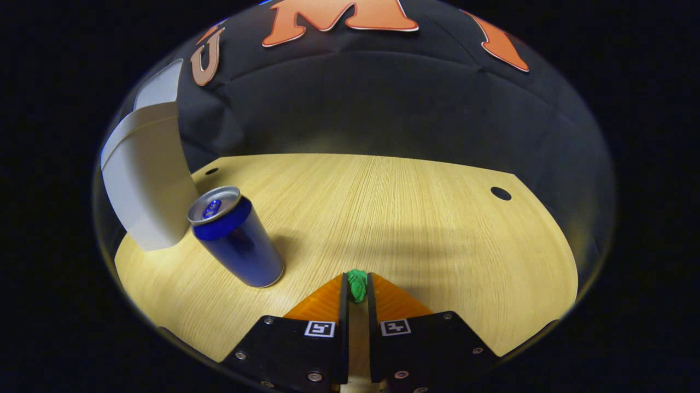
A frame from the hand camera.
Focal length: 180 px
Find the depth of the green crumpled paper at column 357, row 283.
127 mm
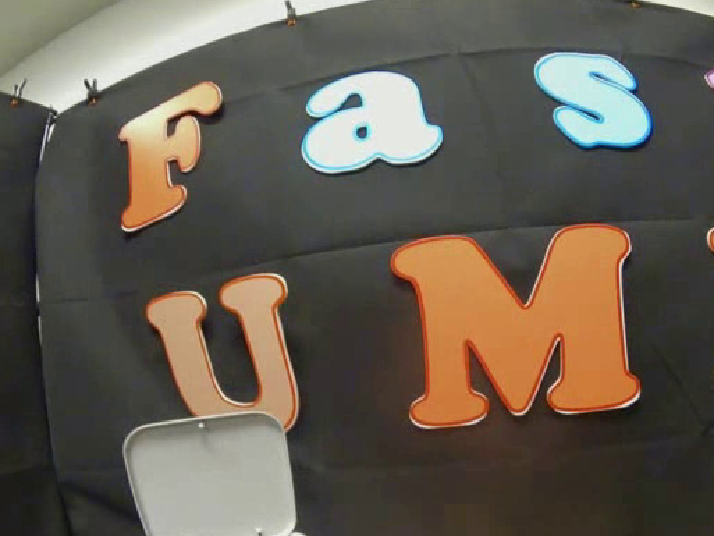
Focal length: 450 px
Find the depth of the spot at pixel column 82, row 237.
995 mm
